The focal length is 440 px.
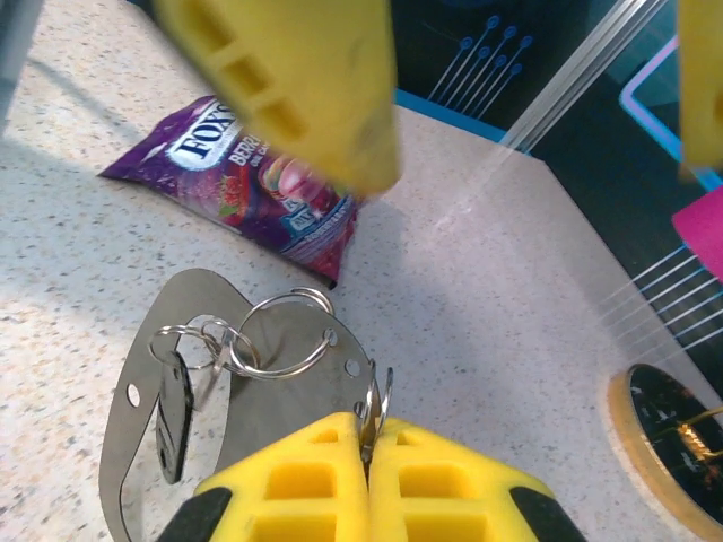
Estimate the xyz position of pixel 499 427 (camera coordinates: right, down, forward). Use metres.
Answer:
(0.097, 0.108, 0.313)

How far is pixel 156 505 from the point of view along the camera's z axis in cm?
18.4

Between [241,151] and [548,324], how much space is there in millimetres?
324

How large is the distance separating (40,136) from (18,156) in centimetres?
2.3

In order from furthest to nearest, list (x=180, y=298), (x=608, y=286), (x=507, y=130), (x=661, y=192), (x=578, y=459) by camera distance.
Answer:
(x=507, y=130) > (x=661, y=192) > (x=608, y=286) > (x=578, y=459) > (x=180, y=298)

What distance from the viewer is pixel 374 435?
0.080 m

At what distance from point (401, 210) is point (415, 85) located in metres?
0.334

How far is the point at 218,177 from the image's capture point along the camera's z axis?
0.952 ft

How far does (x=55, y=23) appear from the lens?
1.146 feet

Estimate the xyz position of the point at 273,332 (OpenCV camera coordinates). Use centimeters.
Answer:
(-2.4, 1.5, 11.8)

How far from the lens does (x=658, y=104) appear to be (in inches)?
24.58

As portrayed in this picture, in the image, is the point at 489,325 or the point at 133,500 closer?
the point at 133,500

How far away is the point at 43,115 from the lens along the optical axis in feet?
0.934

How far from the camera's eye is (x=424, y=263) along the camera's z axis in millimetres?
394

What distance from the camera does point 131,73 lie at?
0.356 m

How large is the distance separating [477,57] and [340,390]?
0.679m

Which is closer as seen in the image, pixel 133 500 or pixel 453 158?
pixel 133 500

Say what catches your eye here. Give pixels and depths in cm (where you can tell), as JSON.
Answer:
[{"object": "keyring", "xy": [288, 400]}, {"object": "purple snack packet", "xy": [243, 182], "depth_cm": 29.8}]
